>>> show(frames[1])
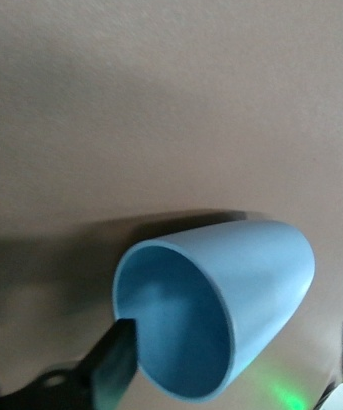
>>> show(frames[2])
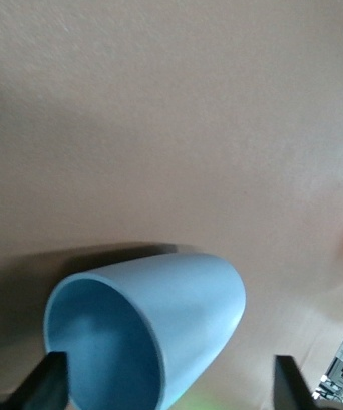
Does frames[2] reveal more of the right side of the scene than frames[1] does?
Yes.
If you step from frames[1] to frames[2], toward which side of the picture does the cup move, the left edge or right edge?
Left edge.
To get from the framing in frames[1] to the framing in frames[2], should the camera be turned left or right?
Right.
